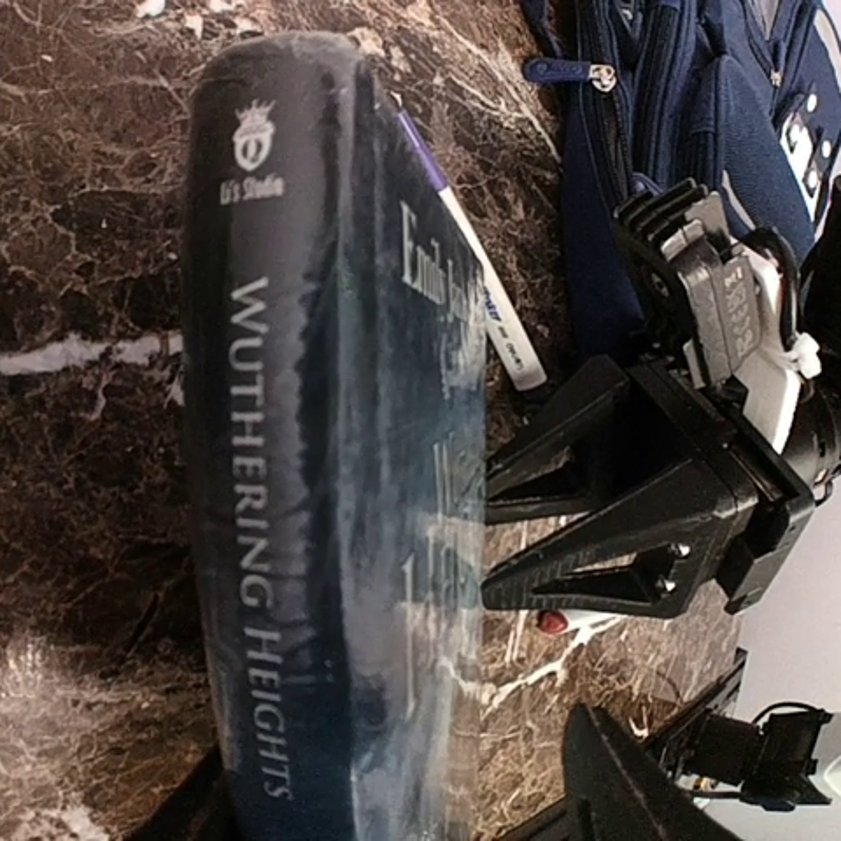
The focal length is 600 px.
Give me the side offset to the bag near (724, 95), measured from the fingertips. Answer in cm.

15.1 cm to the right

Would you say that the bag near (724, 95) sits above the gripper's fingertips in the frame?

Yes

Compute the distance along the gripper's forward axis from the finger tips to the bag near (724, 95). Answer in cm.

About 22.2 cm

